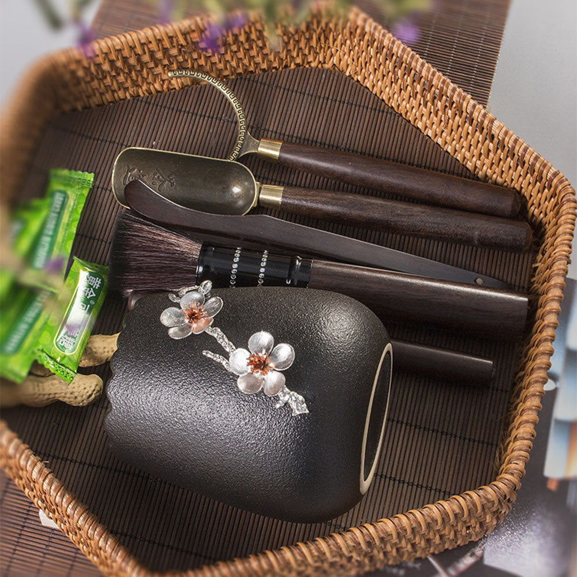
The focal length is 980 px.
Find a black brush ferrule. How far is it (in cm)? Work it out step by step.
Location: (250, 268)
Edges: (198, 264), (309, 272)
Size in the image = sqrt((309 - 198)^2 + (272 - 264)^2) = 111 px
Real size ≈ 4.4 cm
Distance = focal length * real size / size in the image = 980 * 4.4 / 111 = 38.8 cm
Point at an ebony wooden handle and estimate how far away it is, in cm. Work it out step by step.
Location: (402, 180)
Edges: (279, 151), (520, 206)
Size in the image = sqrt((520 - 279)^2 + (206 - 151)^2) = 247 px
Real size ≈ 10.5 cm
Distance = focal length * real size / size in the image = 980 * 10.5 / 247 = 41.7 cm
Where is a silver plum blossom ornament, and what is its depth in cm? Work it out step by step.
Location: (239, 360)
Edges: (169, 294), (308, 409)
Size in the image = sqrt((308 - 169)^2 + (409 - 294)^2) = 180 px
Real size ≈ 6.3 cm
Distance = focal length * real size / size in the image = 980 * 6.3 / 180 = 34.3 cm
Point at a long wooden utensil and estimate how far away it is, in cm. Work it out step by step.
Location: (305, 202)
Edges: (115, 167), (530, 239)
Size in the image = sqrt((530 - 115)^2 + (239 - 167)^2) = 421 px
Real size ≈ 17.8 cm
Distance = focal length * real size / size in the image = 980 * 17.8 / 421 = 41.4 cm
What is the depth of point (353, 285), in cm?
39.0
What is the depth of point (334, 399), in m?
0.340
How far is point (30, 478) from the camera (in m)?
0.365
